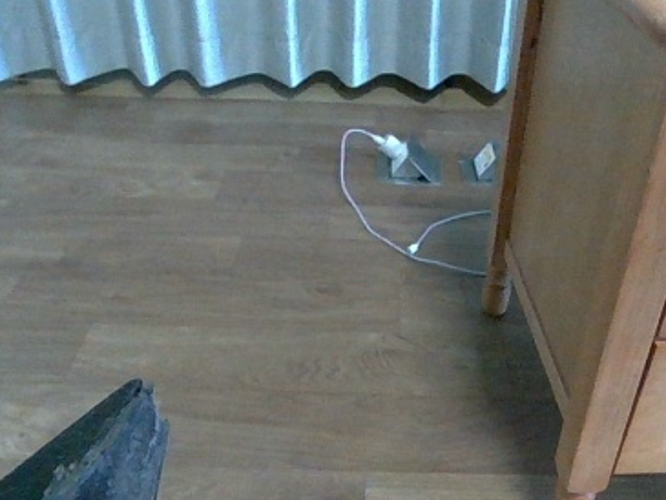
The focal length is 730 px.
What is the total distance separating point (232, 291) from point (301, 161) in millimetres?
403

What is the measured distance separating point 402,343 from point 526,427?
0.196 metres

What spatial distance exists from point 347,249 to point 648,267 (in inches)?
26.00

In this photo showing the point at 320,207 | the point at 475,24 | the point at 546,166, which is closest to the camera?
the point at 546,166

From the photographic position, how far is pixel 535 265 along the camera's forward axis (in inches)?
29.59

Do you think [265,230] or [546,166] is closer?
[546,166]

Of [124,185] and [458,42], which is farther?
[458,42]

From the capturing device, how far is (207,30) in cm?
151.8

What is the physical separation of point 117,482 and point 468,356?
0.846 m

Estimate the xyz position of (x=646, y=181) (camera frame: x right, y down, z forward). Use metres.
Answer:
(0.196, -0.043, 0.444)

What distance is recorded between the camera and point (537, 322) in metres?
0.743

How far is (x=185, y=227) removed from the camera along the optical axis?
115.8cm

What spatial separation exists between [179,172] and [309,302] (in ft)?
1.456

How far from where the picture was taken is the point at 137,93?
1.624 metres

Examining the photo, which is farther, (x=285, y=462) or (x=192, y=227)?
(x=192, y=227)

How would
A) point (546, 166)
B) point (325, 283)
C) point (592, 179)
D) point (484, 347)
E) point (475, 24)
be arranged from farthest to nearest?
1. point (475, 24)
2. point (325, 283)
3. point (484, 347)
4. point (546, 166)
5. point (592, 179)

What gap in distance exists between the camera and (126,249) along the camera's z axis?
1.110 meters

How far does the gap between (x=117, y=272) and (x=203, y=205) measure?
0.692 ft

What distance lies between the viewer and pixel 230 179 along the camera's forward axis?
1293 millimetres

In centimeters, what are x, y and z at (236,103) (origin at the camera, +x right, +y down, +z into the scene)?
(-20.4, -31.4, 158.0)

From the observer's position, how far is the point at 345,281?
1.037m

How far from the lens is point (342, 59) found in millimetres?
1566

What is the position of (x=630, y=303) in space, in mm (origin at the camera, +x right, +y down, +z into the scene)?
(207, 37, 493)
